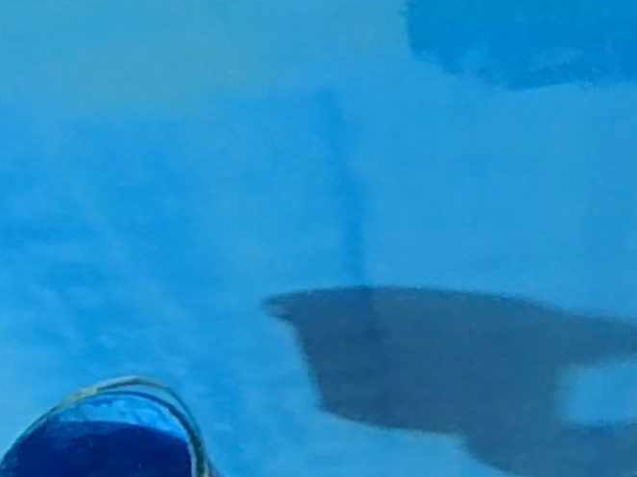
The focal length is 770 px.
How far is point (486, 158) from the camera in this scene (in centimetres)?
65.7

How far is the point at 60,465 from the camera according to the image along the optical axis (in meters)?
0.70

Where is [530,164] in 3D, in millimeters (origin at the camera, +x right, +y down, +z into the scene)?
(185, -64, 654)

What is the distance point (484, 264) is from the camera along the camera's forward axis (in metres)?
0.76

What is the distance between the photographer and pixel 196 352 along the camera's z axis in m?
0.90

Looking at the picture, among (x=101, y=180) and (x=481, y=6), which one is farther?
(x=101, y=180)

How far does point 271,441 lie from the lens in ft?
3.39

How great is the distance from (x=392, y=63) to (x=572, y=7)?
0.458 feet

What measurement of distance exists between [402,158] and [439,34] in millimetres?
125

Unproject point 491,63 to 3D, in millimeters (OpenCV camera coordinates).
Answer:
(135, -134, 590)

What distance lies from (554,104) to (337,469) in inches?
27.52

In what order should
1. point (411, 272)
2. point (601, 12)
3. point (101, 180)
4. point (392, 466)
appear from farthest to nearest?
1. point (392, 466)
2. point (411, 272)
3. point (101, 180)
4. point (601, 12)

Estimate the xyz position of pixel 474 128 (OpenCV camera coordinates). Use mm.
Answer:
(131, -91, 634)

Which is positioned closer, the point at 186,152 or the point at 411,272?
the point at 186,152

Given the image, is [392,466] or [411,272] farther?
[392,466]

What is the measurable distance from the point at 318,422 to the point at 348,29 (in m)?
0.58

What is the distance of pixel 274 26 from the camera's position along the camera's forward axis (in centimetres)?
61.4

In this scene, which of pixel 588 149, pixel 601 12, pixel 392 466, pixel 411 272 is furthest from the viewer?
pixel 392 466

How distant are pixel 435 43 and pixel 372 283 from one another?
28.8cm

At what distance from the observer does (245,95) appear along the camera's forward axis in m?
0.66

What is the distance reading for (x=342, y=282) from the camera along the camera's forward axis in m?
0.80

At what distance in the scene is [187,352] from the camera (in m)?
0.90

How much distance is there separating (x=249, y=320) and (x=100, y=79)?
0.31 metres
